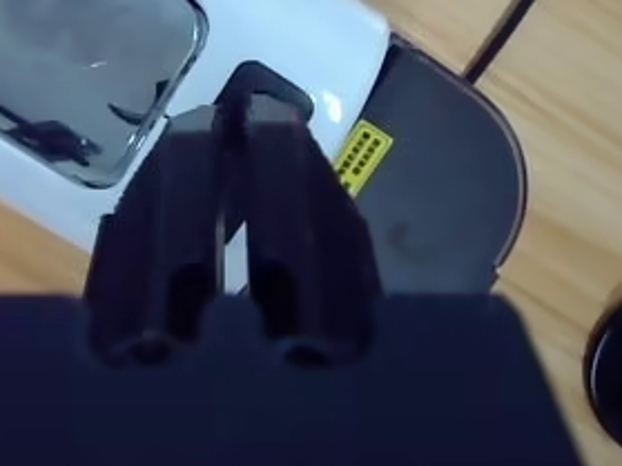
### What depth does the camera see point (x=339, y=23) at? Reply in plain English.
Roughly 156 millimetres from the viewpoint.

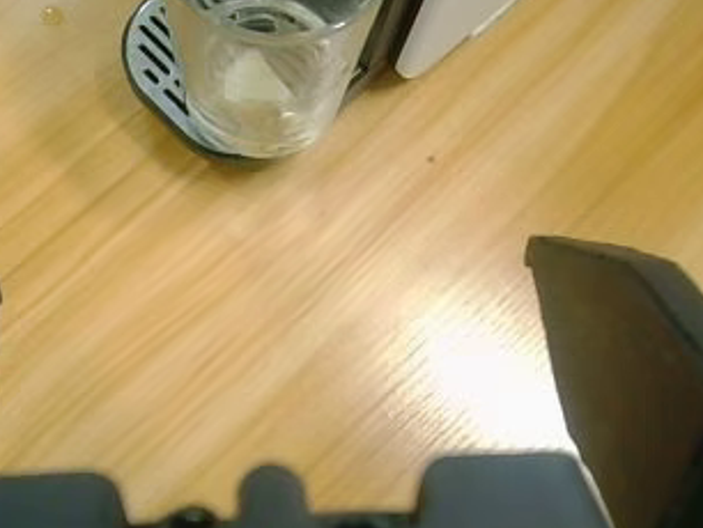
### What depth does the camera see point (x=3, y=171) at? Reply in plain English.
Roughly 275 millimetres from the viewpoint.

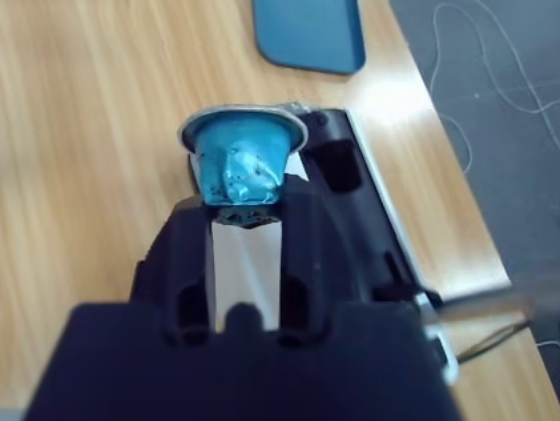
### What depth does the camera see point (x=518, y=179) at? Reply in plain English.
Roughly 1826 millimetres from the viewpoint.

